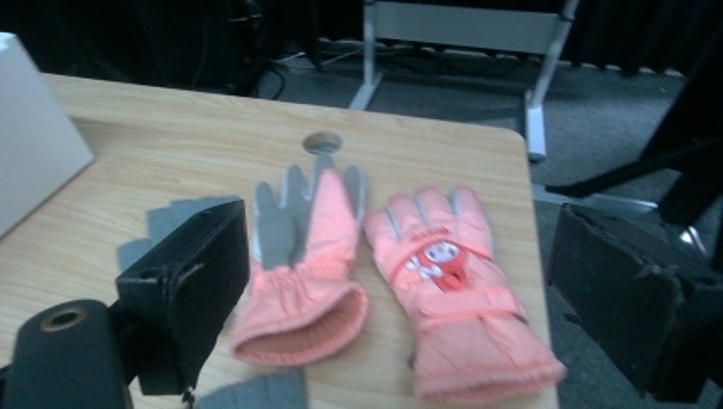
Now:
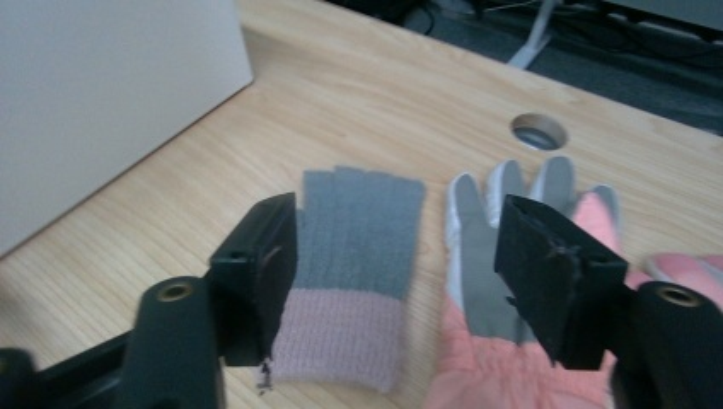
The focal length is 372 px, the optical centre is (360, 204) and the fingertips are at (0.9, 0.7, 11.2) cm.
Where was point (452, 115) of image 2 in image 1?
[260, 146]
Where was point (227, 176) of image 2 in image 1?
[82, 233]
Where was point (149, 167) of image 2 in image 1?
[6, 245]
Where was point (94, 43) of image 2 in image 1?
out of view
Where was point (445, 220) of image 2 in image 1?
[253, 214]
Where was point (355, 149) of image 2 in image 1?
[187, 187]
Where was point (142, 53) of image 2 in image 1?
out of view
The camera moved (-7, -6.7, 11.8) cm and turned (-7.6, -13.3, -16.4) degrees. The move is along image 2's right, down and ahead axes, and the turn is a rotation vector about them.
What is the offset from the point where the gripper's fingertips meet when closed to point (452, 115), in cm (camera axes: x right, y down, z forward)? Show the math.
Same point in image 1: (260, 146)
Lens distortion: small
Without the rotation = (260, 146) rotated by (7.6, 13.3, 16.4) degrees = (373, 83)
Parallax in x = 373 - 452 = -79 px
Pixels from centre = 373 - 360 = 13 px
Depth = (focal length * move right - pixels from centre * move ahead) / parallax = (372 * (-7) - 13 * 11.8) / (-79) = (-2604 - 153.4) / (-79) = -2757.4 / (-79) = 34.9 cm
Right of the camera = (x - centre x) * depth / focal length = (452 - 360) * 34.9 / 372 = 8.6 cm
Down from the camera = (y - centre y) * depth / focal length = (115 - 204) * 34.9 / 372 = -8.3 cm
Offset = (right, down, depth) - fingertips = (8.6, -8.3, 34.9) - (0.9, 0.7, 11.2) = (7.7, -9.0, 23.7) cm
Is that point where the fingertips would close? no
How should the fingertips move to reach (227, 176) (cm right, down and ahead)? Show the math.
Same point in image 1: (82, 233)
Lens distortion: small
Without the rotation = (82, 233) rotated by (7.6, 13.3, 16.4) degrees = (205, 124)
Parallax in y = 124 - 176 = -52 px
Pixels from centre = 124 - 204 = -80 px
Depth = (focal length * move down - pixels from centre * move ahead) / parallax = (372 * (-6.7) - (-80) * 11.8) / (-52) = (-2492.4 - (-944)) / (-52) = -1548.4 / (-52) = 29.8 cm
Right of the camera = (x - centre x) * depth / focal length = (227 - 360) * 29.8 / 372 = -10.7 cm
Down from the camera = (y - centre y) * depth / focal length = (176 - 204) * 29.8 / 372 = -2.2 cm
Offset = (right, down, depth) - fingertips = (-10.7, -2.2, 29.8) - (0.9, 0.7, 11.2) = (-11.6, -2.9, 18.6) cm
Is that point where the fingertips would close? no
